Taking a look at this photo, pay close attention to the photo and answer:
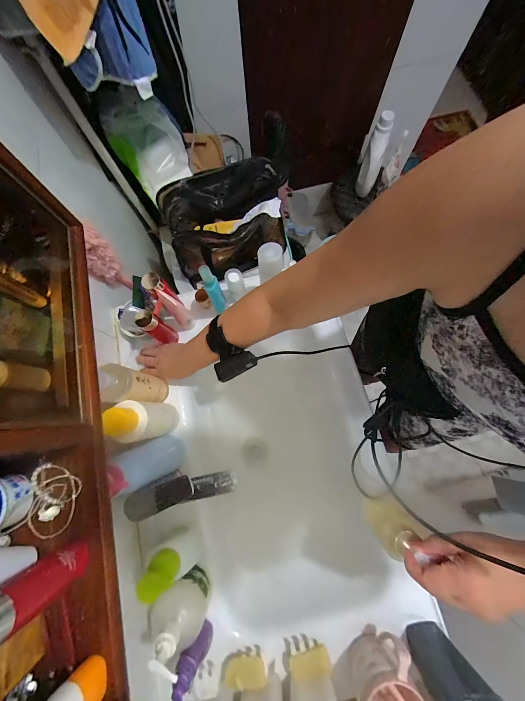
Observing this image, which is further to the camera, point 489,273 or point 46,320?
point 46,320

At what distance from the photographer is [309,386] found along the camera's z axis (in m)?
0.62

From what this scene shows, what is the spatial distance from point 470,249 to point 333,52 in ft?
1.96

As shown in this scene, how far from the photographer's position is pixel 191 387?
619 mm

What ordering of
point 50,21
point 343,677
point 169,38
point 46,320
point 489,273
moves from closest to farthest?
point 489,273, point 46,320, point 50,21, point 343,677, point 169,38

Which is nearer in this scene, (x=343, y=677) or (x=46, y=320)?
(x=46, y=320)

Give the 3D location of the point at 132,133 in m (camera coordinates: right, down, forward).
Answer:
(-0.352, -0.589, 0.723)

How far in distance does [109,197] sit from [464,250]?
0.93 m

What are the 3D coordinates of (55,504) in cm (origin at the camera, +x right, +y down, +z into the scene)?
(-19.3, 14.4, 24.9)

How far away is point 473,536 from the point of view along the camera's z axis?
30.9 cm

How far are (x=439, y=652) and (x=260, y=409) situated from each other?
19.63 inches

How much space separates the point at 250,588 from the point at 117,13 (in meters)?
1.02

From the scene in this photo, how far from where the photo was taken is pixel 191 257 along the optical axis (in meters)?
0.66

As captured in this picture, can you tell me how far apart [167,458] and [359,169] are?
132.0cm

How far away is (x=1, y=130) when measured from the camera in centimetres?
58.7

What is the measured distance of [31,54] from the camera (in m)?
0.53

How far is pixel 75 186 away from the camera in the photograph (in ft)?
2.40

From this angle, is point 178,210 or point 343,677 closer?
point 343,677

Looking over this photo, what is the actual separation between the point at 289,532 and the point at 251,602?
136 mm

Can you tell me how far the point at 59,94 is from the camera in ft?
1.96

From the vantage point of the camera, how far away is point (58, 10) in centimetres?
41.0

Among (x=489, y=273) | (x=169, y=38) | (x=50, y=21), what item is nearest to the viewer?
(x=489, y=273)

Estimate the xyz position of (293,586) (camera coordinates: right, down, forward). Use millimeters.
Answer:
(62, 465, 525)
